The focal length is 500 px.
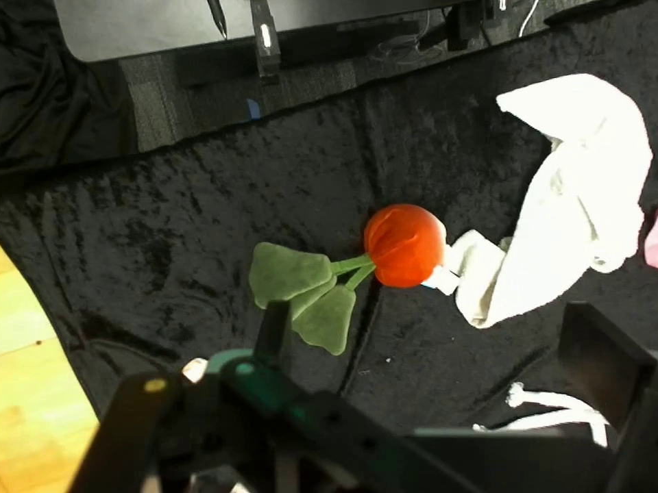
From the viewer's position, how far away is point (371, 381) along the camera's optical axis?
1.829 ft

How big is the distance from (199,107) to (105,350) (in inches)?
40.68

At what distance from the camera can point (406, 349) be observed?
1.816ft

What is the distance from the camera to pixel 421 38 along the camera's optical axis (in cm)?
71.4

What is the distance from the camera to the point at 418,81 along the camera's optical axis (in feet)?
1.645

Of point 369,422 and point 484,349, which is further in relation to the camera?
point 484,349

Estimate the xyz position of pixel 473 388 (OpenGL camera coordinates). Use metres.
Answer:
(0.166, -0.163, -0.575)

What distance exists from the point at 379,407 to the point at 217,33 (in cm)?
43.1

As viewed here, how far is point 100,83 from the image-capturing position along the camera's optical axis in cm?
137.3

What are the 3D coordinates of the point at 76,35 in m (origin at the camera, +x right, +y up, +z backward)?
(-0.243, 0.203, -0.488)

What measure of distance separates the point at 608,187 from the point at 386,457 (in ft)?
1.660

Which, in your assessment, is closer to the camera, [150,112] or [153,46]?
[153,46]

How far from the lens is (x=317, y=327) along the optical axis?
539 millimetres

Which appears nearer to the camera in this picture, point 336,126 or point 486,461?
point 486,461

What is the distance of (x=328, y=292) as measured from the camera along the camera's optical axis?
1.738ft

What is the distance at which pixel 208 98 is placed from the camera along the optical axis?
1416mm

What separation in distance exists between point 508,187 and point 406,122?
0.129 metres

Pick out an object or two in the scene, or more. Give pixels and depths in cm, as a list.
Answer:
- black tablecloth (167, 226): 50.6 cm
- crumpled white cloth (578, 206): 48.3 cm
- plush radish (405, 245): 46.7 cm
